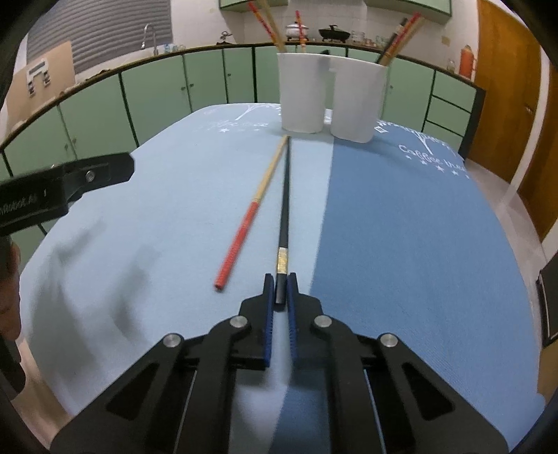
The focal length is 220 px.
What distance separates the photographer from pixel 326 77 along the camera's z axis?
0.227 metres

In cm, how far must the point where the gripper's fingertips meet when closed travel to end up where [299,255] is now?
2.7

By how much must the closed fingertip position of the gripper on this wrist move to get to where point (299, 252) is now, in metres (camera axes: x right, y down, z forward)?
(0.013, -0.020, 0.017)

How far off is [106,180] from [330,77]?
278mm

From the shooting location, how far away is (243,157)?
0.241 metres

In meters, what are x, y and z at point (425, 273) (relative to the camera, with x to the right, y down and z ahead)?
(0.108, 0.033, 0.129)

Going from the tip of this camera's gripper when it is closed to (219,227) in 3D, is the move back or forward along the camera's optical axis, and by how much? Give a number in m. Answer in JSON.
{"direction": "forward", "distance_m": 0.034}

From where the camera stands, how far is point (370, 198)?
188 mm

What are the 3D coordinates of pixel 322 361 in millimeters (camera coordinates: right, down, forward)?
(15, 46, 63)

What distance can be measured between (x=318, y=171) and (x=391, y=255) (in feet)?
0.385

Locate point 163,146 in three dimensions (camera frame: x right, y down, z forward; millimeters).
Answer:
(-185, -130, 287)

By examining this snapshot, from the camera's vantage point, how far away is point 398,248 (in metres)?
0.146

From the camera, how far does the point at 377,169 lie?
0.739 feet

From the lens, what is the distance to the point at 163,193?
0.649 ft

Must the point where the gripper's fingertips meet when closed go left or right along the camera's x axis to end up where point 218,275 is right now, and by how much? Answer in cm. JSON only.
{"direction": "left", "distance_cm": 4.1}

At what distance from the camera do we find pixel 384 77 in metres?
0.202

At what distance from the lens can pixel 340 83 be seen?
0.227 metres

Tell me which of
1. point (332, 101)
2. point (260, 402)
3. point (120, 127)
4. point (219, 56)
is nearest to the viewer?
point (260, 402)

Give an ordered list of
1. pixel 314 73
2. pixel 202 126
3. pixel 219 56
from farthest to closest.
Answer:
pixel 219 56, pixel 202 126, pixel 314 73

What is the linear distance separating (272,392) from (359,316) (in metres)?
0.065

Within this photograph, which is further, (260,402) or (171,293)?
(171,293)

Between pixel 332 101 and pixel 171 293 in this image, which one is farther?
pixel 332 101

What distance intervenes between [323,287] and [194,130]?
13.31 inches

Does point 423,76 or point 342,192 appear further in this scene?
point 423,76

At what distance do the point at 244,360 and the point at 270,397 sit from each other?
43 mm

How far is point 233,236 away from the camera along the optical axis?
15.6 cm

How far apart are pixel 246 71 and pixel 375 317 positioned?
2.257 metres
